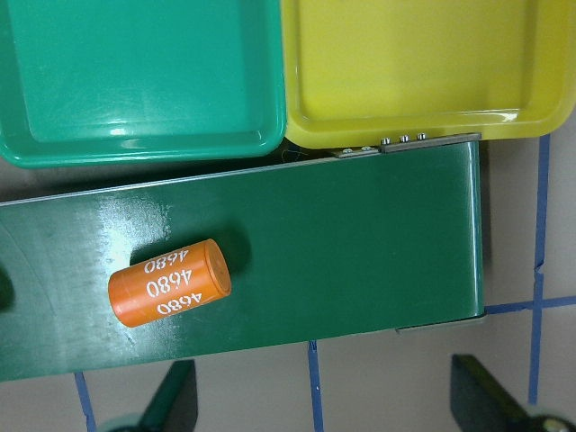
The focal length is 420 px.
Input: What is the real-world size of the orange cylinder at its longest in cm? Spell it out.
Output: nine centimetres
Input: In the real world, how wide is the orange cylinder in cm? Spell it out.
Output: four centimetres
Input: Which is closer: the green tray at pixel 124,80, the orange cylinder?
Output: the orange cylinder
